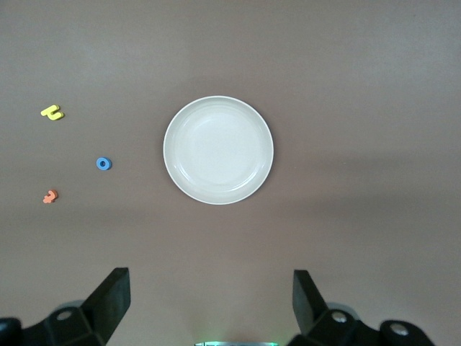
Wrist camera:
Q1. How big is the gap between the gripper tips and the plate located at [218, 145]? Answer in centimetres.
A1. My estimate: 37.2 centimetres.

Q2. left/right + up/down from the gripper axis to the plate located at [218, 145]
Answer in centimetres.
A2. The gripper should go 1.1 centimetres to the left and 7.0 centimetres up.

